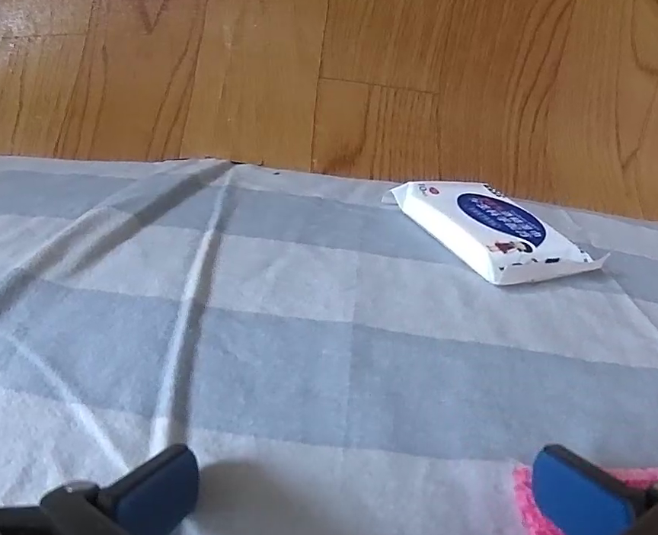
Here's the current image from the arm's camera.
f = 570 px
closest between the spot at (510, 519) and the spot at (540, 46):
spot at (510, 519)
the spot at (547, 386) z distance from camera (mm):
205
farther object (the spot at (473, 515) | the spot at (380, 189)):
spot at (380, 189)
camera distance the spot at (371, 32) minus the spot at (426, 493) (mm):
227
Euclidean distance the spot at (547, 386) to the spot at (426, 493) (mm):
76
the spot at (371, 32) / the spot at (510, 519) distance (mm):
339
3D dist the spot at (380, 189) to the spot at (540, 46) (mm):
176
